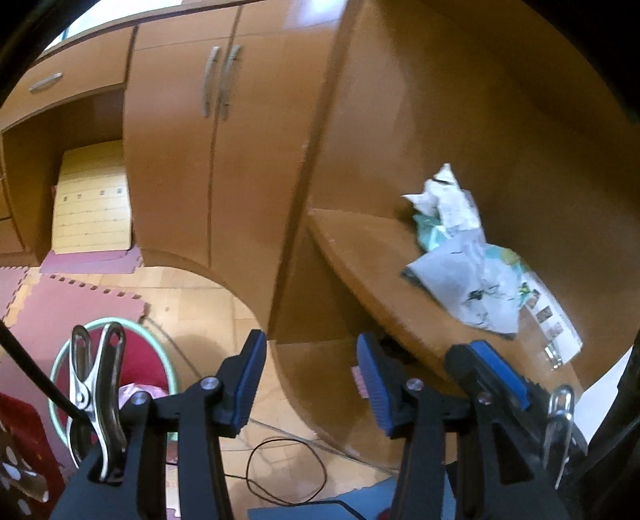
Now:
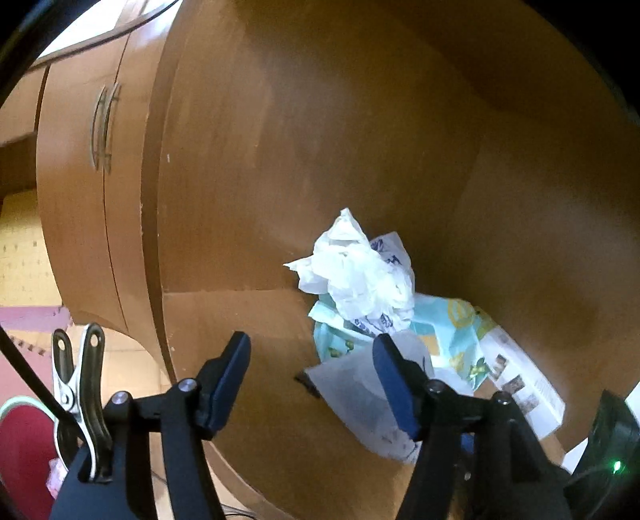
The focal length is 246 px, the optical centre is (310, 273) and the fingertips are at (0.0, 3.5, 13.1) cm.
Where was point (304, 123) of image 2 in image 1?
[421, 109]
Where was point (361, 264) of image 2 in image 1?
[455, 195]
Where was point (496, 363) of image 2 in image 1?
[532, 295]
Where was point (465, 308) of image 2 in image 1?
[512, 255]
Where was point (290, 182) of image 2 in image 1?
[409, 145]
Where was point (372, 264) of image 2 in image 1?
[461, 198]
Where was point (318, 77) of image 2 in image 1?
[432, 82]
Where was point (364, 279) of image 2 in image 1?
[458, 204]
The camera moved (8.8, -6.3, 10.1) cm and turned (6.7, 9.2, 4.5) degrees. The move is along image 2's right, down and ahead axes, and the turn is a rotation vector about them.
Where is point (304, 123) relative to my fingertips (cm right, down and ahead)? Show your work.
In image 1: (421, 109)
Lens distortion: too large to triangulate
Depth: about 17.1 cm
Right of the camera: about -0.5 cm
Down from the camera: about -12.0 cm
Offset = (right, down, depth) - fingertips = (-0.5, -12.0, 17.1) - (0.0, 3.5, 13.1) = (-0.5, -15.5, 4.0) cm
Between the fingers? no
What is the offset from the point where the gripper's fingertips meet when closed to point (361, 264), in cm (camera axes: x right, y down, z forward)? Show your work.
In image 1: (455, 195)
Lens distortion: too large to triangulate
Depth: about 17.3 cm
Right of the camera = (x - centre x) * depth / focal length = (361 - 310) * 17.3 / 246 = 3.6 cm
Down from the camera = (y - centre y) * depth / focal length = (264 - 273) * 17.3 / 246 = -0.6 cm
Offset = (right, down, depth) - fingertips = (3.6, -0.6, 17.3) - (0.0, 3.5, 13.1) = (3.6, -4.1, 4.2) cm
Between the fingers? no
